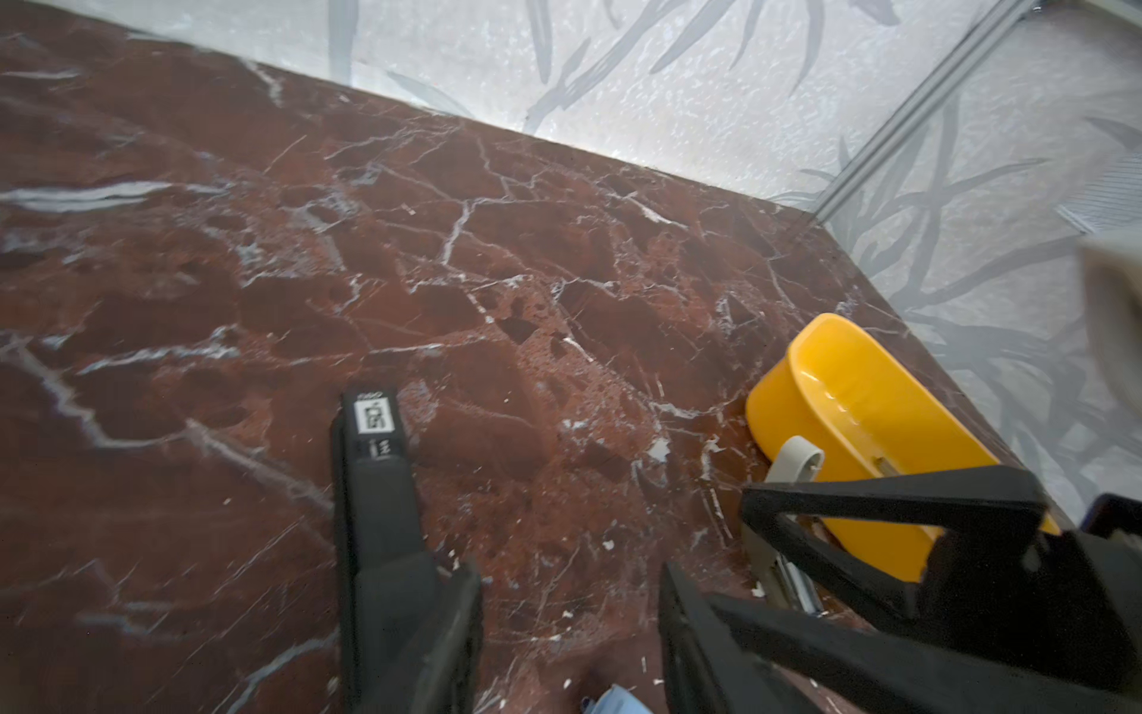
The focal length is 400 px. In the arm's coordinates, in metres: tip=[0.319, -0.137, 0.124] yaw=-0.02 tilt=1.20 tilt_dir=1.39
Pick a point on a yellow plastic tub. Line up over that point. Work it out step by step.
Yellow plastic tub: pixel (838, 395)
Going straight down, the gripper lands at: (460, 650)
Offset right in the picture ≈ 0.333 m
Offset up in the picture ≈ 0.203 m
Picture right, in the arm's axes = (cos(yaw), sin(yaw)) = (cos(-0.02), sin(-0.02)) = (1.000, -0.020)
Picture up, in the arm's axes = (-sin(yaw), cos(yaw)) = (0.020, 1.000)
Move = offset right × picture right + offset up × picture up = 0.333 × (1.000, -0.020) + 0.203 × (0.020, 1.000) = (0.337, 0.196) m
New position = tip + move = (0.319, -0.137) + (0.337, 0.196) = (0.656, 0.059) m
Distance to move = √(0.337² + 0.196²) = 0.390 m
Already lined up (within 0.02 m)? 0.390 ≥ 0.02, so no
